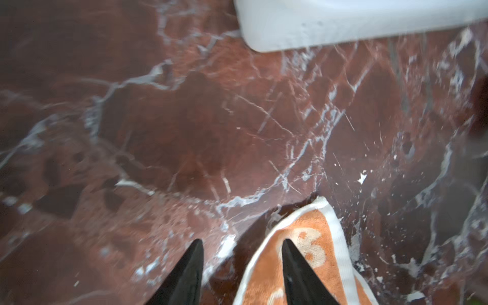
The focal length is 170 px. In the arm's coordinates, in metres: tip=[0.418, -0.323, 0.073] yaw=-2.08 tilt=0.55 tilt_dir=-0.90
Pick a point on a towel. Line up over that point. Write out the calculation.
Towel: at (312, 228)
Where the gripper would land: (226, 215)
Gap right in the picture ≈ 0.081 m
Gap up in the picture ≈ -0.014 m
Picture right, in the arm's axes = (cos(yaw), sin(yaw)) = (cos(-2.08), sin(-2.08)) = (-0.487, -0.873)
Picture up, in the arm's axes = (-sin(yaw), cos(yaw)) = (0.873, -0.487)
Move = gap right × picture right + gap up × picture up = 0.081 × (-0.487, -0.873) + (-0.014) × (0.873, -0.487) = (-0.052, -0.064) m
New position = tip + move = (0.418, -0.323) + (-0.052, -0.064) = (0.366, -0.387) m
Length of the move = √((-0.052)² + (-0.064)²) = 0.082 m
Lined up already (within 0.02 m)? 0.082 ≥ 0.02, so no
